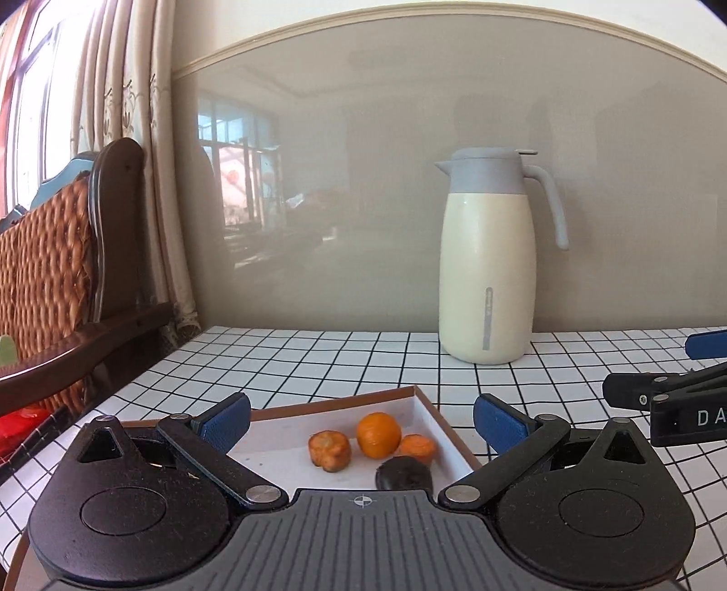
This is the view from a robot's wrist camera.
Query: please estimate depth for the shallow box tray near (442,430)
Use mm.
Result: 249 millimeters.
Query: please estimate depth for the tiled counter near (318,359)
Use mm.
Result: 473 millimeters.
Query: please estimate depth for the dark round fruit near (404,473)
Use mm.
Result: 219 millimeters.
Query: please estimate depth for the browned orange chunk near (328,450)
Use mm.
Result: 260 millimeters.
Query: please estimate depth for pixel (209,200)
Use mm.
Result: 585 millimeters.
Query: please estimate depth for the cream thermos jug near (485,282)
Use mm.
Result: 385 millimeters.
